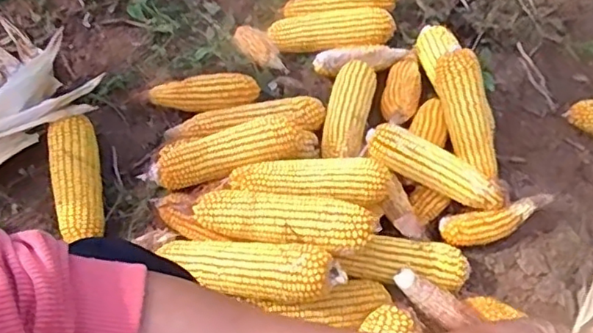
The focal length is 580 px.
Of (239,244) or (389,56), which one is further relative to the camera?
(389,56)

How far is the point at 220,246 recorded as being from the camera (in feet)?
2.207

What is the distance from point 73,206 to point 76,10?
0.390 m

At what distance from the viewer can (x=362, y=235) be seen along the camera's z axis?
26.61 inches

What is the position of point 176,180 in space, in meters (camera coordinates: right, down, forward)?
(-0.151, 0.017, 0.723)

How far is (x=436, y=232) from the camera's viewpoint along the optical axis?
84.5 cm

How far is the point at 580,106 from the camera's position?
0.973m

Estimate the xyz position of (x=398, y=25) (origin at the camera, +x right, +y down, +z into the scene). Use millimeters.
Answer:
(170, -237, 1012)

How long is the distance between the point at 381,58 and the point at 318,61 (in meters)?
0.097

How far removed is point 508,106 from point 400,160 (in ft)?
0.925

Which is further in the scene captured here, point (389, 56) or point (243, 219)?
point (389, 56)

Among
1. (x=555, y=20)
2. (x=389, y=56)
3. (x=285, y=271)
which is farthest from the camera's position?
(x=555, y=20)

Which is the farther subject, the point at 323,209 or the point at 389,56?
the point at 389,56

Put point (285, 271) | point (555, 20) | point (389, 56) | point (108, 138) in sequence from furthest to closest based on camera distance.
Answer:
point (555, 20) > point (389, 56) > point (108, 138) > point (285, 271)

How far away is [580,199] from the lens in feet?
2.963

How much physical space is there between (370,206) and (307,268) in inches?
6.42

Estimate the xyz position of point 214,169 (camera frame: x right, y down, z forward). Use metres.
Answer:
(-0.105, 0.004, 0.734)

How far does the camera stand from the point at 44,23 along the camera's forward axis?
3.113 ft

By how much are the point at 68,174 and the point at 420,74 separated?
0.544 meters

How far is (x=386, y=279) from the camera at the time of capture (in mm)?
737

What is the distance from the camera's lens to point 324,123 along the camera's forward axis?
847 mm

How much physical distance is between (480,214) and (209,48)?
0.472m

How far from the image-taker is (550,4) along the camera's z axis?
107.7 cm
